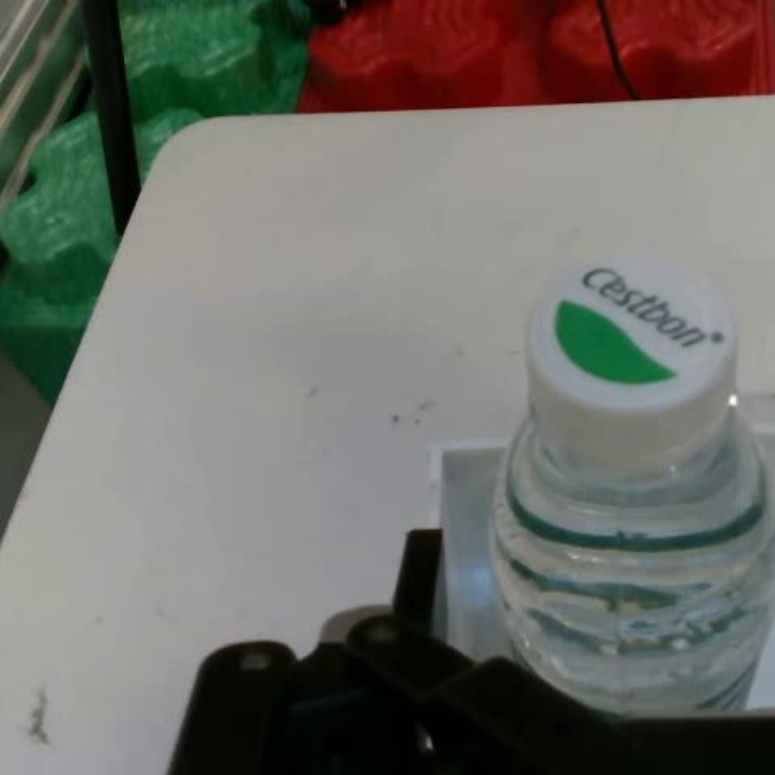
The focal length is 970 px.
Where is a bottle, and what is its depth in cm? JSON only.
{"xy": [638, 549], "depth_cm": 16.7}
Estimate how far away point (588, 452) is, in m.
0.152
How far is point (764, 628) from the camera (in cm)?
20.2
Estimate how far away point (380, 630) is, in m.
0.132
